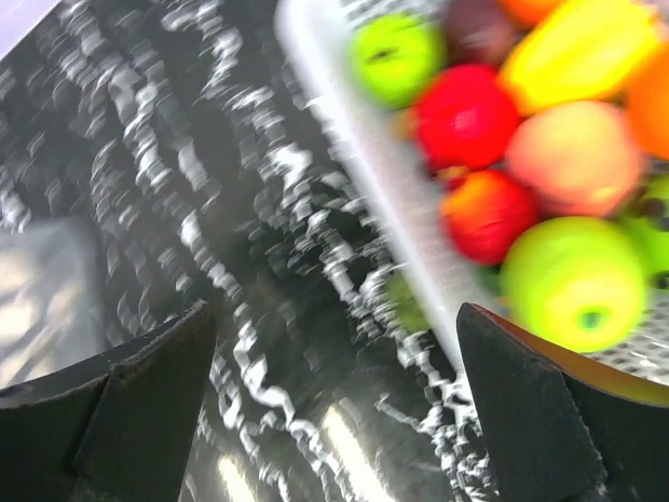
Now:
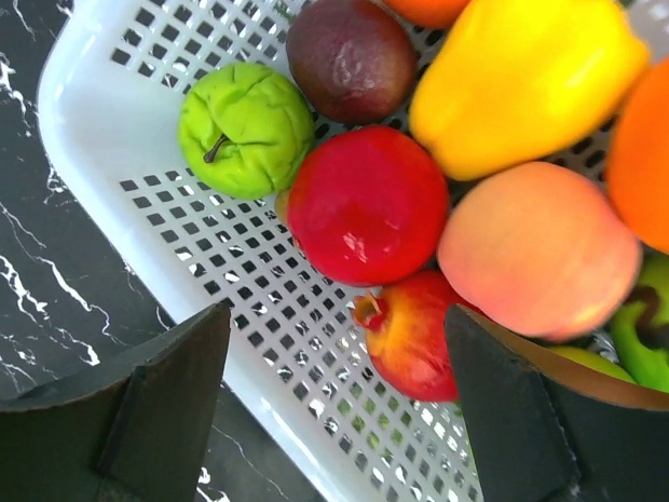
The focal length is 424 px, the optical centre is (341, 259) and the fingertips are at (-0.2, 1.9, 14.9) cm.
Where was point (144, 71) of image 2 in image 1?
[342, 2]
